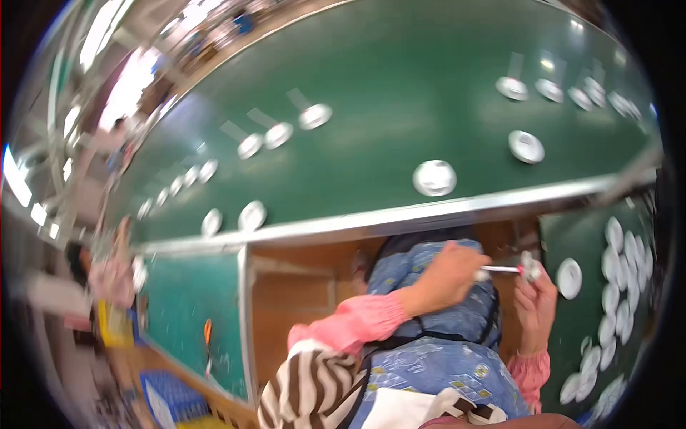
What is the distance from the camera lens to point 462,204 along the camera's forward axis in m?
0.353

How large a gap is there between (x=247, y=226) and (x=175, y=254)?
1.423 feet

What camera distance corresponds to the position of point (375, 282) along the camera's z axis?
55.2 centimetres

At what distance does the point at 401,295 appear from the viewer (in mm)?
320

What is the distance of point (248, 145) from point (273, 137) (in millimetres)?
95

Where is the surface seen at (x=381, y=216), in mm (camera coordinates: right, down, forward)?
(80, -4, 389)

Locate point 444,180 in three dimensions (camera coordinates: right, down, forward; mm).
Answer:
(203, -72, 375)

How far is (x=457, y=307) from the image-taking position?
0.360 m

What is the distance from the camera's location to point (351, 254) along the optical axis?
1081mm

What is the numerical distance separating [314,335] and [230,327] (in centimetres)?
33.2

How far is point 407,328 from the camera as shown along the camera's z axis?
0.372m

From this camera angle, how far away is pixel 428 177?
38.2cm

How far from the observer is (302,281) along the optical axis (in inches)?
41.53

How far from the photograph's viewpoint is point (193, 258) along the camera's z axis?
0.620 m

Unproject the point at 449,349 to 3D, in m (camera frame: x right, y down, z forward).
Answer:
(0.160, 0.185, 0.240)
